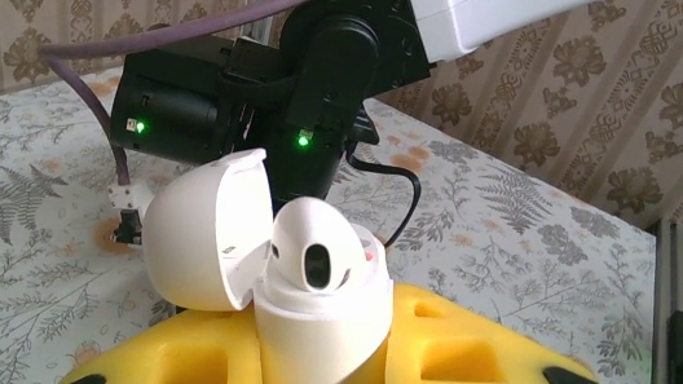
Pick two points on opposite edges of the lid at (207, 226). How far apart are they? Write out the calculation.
True span ≈ 2.1 cm
Edge pixels: (207, 164), (207, 309)
Apparent span = 309 - 164 = 145 px
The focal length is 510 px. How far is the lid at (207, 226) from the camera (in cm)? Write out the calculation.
Depth = focal length · true span / apparent span = 510 · 2.1 / 145 = 7.4 cm
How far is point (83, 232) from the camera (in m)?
0.434
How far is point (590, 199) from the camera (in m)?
0.733
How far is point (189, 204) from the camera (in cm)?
7.0
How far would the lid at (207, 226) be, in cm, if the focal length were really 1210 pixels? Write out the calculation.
Depth = focal length · true span / apparent span = 1210 · 2.1 / 145 = 17.5 cm
